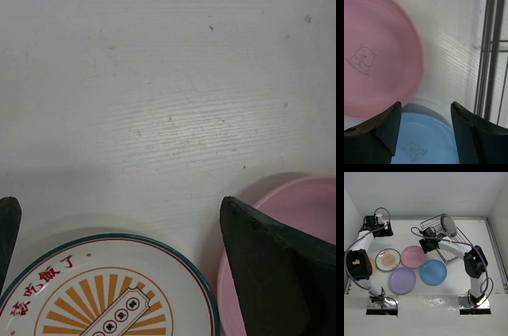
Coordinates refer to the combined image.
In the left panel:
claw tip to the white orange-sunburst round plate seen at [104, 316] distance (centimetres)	18.3
